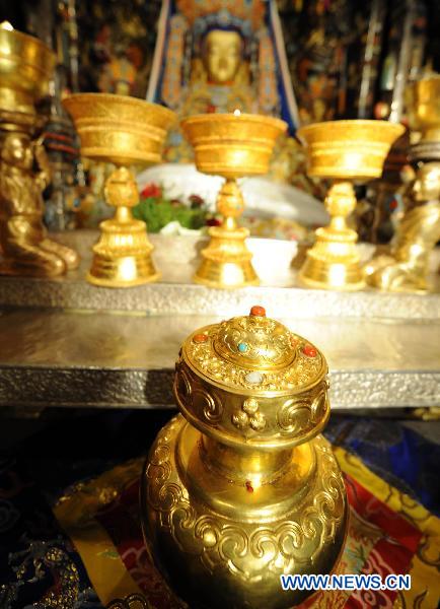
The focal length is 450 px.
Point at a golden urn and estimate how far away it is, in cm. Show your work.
Pixel: (244, 469)
Opposite edges: (234, 607), (257, 307)
Apparent span = sqrt((257 - 234)^2 + (607 - 307)^2) = 301 px
Actual span: about 29.0 cm
Depth = focal length * actual span / apparent span = 450 * 29.0 / 301 = 43.4 cm
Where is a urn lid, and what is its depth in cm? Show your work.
Pixel: (251, 381)
Opposite edges: (178, 360), (328, 405)
Apparent span = sqrt((328 - 178)^2 + (405 - 360)^2) = 157 px
Actual span: about 14.5 cm
Depth = focal length * actual span / apparent span = 450 * 14.5 / 157 = 41.6 cm
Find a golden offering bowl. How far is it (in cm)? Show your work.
Pixel: (122, 148)
Opposite edges: (118, 95), (126, 286)
Apparent span = sqrt((126 - 118)^2 + (286 - 95)^2) = 191 px
Actual span: about 32.2 cm
Depth = focal length * actual span / apparent span = 450 * 32.2 / 191 = 75.9 cm
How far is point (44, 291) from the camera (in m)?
0.826
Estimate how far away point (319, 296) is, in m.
0.858
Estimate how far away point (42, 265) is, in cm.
84.3
